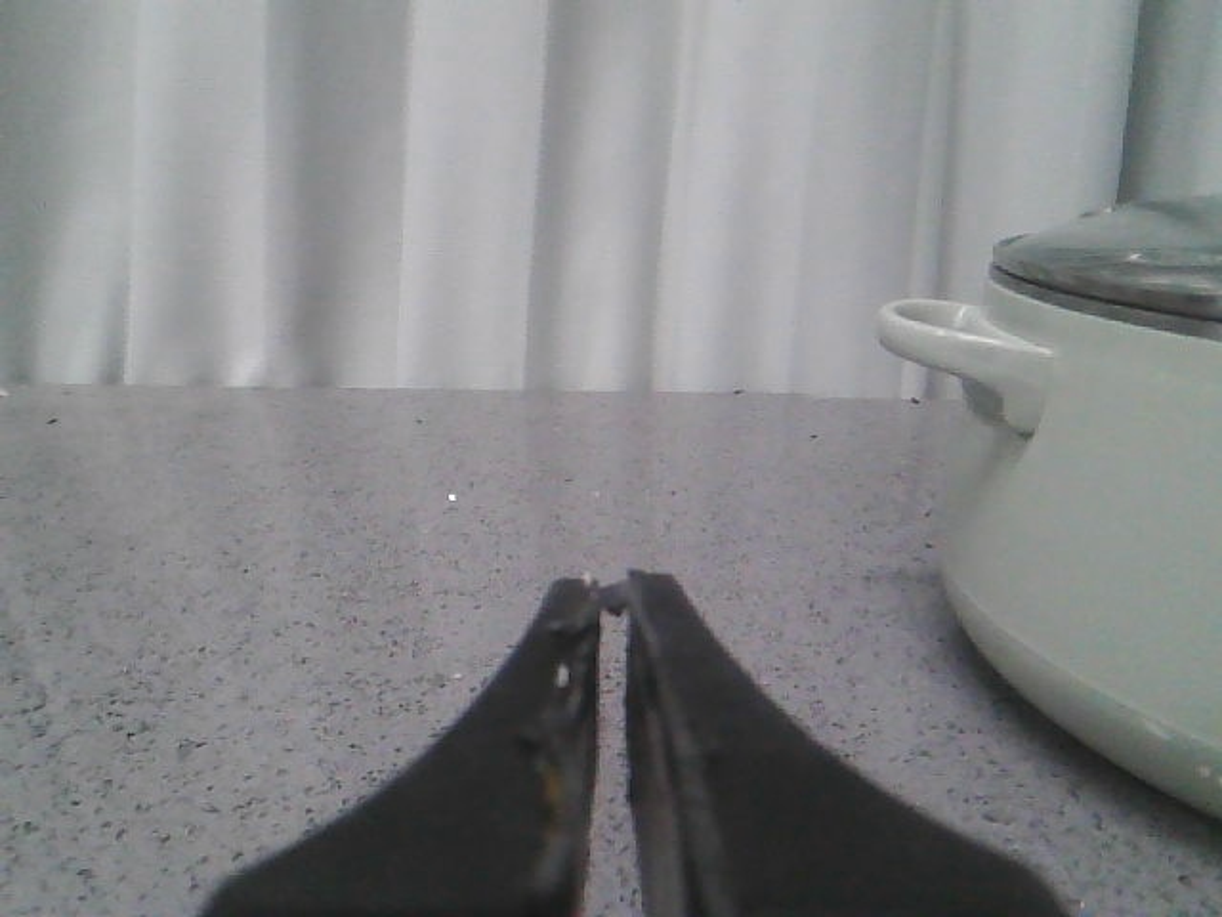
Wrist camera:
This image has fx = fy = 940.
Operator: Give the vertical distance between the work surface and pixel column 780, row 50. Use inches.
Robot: 9.1 in
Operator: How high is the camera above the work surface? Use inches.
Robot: 7.0 in
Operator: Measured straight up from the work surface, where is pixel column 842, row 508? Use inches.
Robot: 0.0 in
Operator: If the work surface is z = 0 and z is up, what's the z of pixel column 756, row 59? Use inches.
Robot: 8.9 in
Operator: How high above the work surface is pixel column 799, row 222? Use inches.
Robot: 4.8 in
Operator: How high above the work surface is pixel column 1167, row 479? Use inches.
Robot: 3.9 in
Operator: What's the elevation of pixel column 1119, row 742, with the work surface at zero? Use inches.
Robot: 1.0 in
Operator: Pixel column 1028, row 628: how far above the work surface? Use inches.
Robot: 1.7 in
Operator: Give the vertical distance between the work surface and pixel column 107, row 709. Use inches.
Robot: 0.0 in
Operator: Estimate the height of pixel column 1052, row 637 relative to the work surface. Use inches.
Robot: 1.8 in
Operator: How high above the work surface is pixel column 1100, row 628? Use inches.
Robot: 2.1 in
